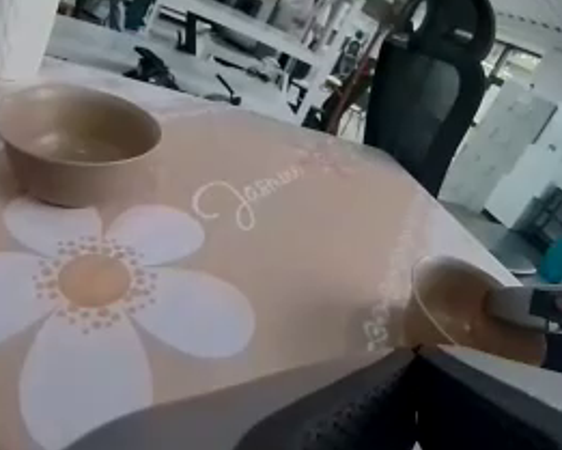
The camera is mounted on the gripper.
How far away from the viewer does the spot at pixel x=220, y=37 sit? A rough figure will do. 2.21 m
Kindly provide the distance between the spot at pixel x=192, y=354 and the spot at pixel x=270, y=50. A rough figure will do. 2.55 m
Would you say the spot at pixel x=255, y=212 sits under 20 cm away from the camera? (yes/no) no
